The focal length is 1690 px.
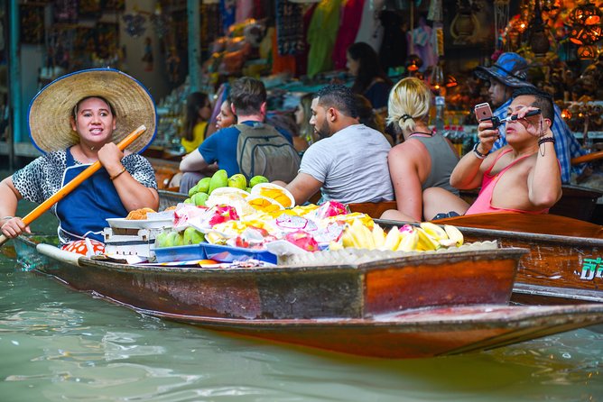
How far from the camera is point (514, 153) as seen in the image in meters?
9.04

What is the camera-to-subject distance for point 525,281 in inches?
344

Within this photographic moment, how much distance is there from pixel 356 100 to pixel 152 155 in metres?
8.96

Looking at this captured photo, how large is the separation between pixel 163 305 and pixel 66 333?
53 cm

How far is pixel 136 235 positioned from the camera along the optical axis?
8.96 metres

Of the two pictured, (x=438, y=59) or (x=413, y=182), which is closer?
(x=413, y=182)

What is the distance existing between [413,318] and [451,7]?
11.4 meters

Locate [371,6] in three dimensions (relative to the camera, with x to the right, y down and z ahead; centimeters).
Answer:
(75, -209, 1813)

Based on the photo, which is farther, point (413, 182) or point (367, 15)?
point (367, 15)

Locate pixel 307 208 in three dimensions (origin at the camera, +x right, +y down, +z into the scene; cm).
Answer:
(3, 4, 817)

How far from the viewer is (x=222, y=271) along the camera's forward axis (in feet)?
23.8

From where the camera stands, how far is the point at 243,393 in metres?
6.58

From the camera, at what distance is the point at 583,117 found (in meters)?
14.1

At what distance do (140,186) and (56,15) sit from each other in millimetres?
18670

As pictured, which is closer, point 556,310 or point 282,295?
point 556,310

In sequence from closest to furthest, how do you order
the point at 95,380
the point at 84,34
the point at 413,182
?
the point at 95,380, the point at 413,182, the point at 84,34

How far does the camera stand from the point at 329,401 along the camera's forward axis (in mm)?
6361

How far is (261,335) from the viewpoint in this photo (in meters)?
7.37

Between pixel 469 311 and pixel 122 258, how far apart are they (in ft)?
9.73

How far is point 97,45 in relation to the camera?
91.2 feet

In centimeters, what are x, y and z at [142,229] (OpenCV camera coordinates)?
(-82, 15, 875)

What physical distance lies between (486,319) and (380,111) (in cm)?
1032

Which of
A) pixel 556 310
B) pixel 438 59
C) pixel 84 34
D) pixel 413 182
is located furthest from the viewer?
pixel 84 34
